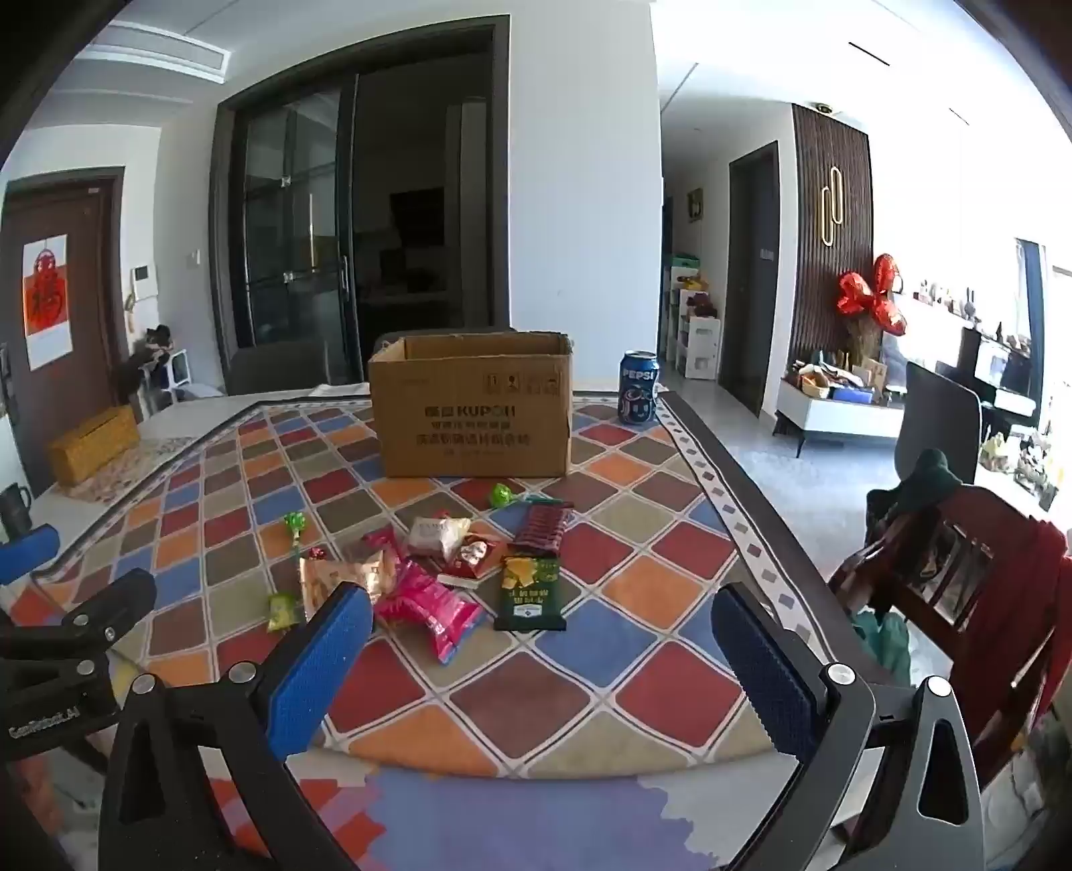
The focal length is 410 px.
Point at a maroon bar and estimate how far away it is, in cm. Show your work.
Pixel: (545, 530)
Edges: (523, 520), (563, 532)
Apparent size = √((563 - 523)² + (532 - 520)²) = 42 px
Actual size ≈ 4.2 cm
Depth = focal length · actual size / apparent size = 410 · 4.2 / 42 = 41.0 cm
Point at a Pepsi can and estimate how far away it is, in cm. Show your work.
Pixel: (638, 389)
Edges: (636, 424), (640, 350)
Apparent size = √((640 - 636)² + (424 - 350)²) = 74 px
Actual size ≈ 11.7 cm
Depth = focal length · actual size / apparent size = 410 · 11.7 / 74 = 64.8 cm
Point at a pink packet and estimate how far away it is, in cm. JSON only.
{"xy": [429, 607], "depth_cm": 26.7}
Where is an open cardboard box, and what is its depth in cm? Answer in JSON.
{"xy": [473, 416], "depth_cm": 45.5}
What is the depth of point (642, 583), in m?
0.333
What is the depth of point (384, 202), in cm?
154.8
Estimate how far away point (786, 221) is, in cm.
200.6
